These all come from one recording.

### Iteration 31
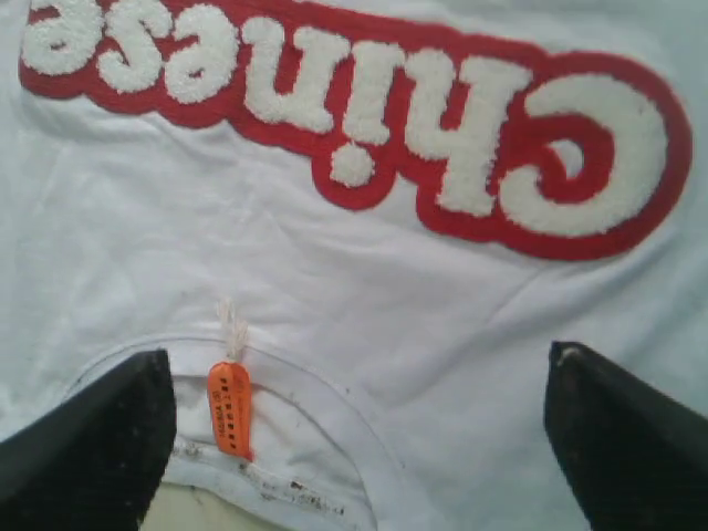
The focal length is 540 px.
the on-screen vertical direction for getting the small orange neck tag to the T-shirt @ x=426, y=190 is up
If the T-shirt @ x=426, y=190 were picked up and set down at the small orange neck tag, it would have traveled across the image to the left.

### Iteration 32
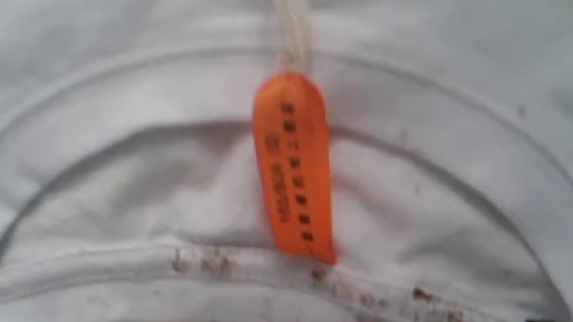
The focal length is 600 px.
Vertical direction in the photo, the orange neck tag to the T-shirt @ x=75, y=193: down.
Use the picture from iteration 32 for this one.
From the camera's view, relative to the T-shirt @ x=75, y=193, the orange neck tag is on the right.
